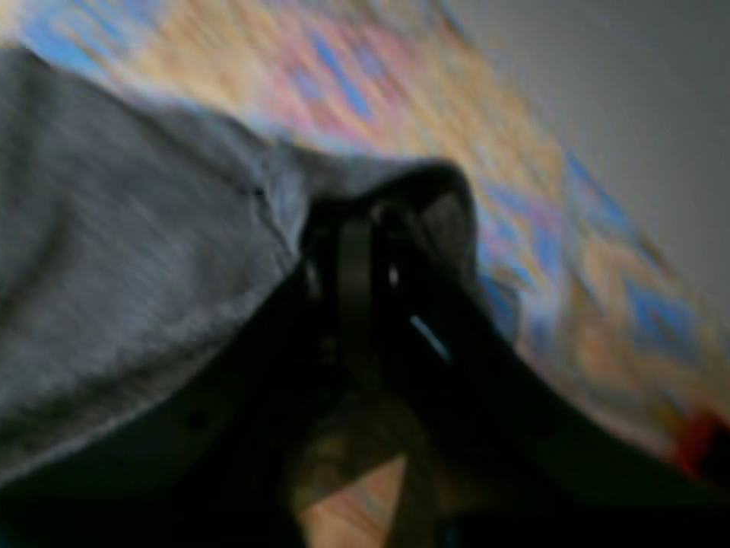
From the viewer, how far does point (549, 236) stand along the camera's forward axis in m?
0.193

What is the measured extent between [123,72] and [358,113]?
0.471 ft

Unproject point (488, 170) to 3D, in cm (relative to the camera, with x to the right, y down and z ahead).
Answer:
(6.2, -5.2, 20.8)

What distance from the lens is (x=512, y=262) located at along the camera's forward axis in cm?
18.8

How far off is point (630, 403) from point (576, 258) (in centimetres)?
6.4

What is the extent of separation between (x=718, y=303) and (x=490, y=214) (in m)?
0.104

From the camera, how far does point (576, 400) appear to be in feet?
0.536

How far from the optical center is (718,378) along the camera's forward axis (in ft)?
0.543

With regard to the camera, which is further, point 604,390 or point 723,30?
point 723,30

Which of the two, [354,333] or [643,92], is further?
[643,92]

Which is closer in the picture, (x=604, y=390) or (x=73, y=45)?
(x=604, y=390)

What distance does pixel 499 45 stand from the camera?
0.793 ft

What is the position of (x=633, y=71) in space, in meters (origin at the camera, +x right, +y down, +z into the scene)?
(0.151, -0.114, 0.233)

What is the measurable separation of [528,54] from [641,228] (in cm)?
12.0

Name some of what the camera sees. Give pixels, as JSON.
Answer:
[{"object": "fabric", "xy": [70, 252]}]

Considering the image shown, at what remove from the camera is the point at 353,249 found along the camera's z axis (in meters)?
0.091

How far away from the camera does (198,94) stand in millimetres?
235

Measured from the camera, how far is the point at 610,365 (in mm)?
169
